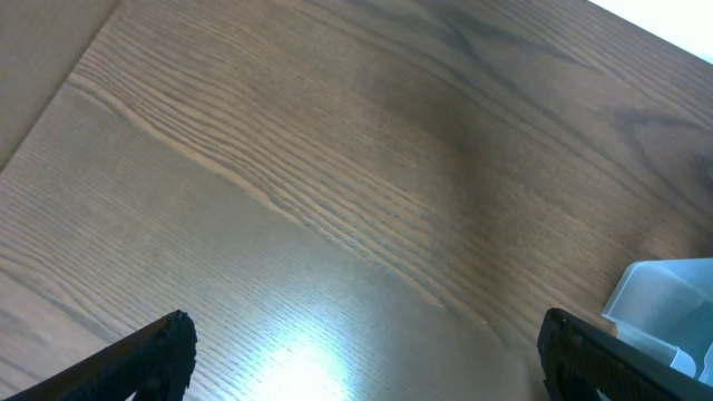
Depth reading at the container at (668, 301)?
About 33.4 centimeters.
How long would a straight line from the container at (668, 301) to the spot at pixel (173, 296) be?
About 47.1 centimeters.
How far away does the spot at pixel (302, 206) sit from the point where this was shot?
About 35.9 centimeters.
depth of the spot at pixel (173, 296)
About 35.2 centimeters.
